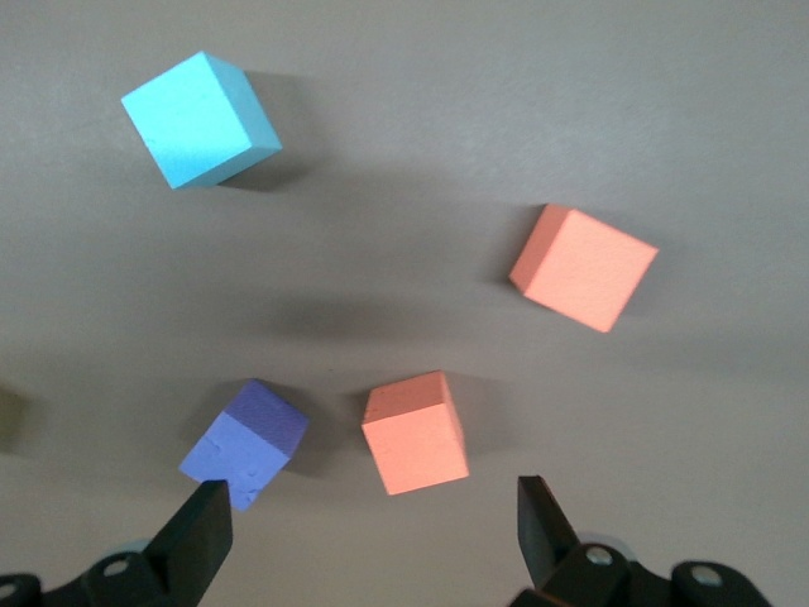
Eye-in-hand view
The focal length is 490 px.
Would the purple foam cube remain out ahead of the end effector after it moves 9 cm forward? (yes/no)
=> Yes
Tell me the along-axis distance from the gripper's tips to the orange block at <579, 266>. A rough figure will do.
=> Approx. 14 cm.
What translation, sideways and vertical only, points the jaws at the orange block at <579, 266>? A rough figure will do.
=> 12 cm right and 7 cm up, then it's aligned.
